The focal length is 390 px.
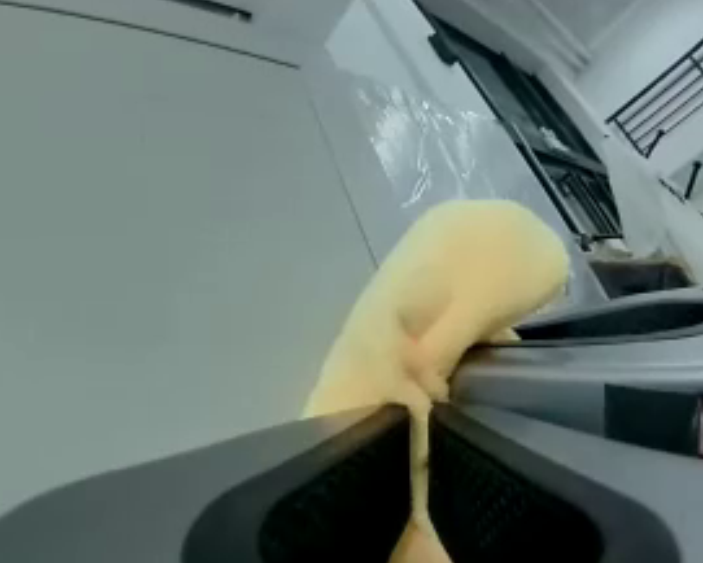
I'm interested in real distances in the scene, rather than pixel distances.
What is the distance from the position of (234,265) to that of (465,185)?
335 millimetres

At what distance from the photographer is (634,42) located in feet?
14.039

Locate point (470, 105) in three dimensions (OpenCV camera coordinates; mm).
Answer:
(543, -814, 1632)

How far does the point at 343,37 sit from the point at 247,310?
144.8 cm

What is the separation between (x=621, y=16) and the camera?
4.343 meters

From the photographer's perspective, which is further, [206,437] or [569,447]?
[206,437]

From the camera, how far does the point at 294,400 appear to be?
4.63 inches

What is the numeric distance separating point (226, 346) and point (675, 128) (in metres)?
6.641

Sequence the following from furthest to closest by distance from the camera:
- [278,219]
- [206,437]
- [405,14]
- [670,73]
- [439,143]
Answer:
[670,73]
[405,14]
[439,143]
[278,219]
[206,437]

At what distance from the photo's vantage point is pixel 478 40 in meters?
3.818

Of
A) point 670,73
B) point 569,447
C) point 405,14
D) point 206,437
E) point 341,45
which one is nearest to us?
point 569,447

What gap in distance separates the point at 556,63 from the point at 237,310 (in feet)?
20.599

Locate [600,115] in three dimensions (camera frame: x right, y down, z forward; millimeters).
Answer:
(3850, -2509, 4954)

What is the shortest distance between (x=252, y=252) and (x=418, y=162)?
28.1cm

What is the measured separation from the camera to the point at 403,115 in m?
0.405

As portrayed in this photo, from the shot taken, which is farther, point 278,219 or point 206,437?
point 278,219

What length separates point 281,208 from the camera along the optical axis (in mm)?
148

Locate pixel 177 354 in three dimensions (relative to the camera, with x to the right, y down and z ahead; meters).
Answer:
(-0.047, 0.020, 0.106)

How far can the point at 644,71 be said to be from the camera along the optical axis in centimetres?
429.6

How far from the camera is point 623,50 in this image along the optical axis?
4.430 metres

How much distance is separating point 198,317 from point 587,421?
0.345 feet

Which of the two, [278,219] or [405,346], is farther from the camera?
[278,219]

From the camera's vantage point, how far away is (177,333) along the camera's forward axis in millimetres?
109
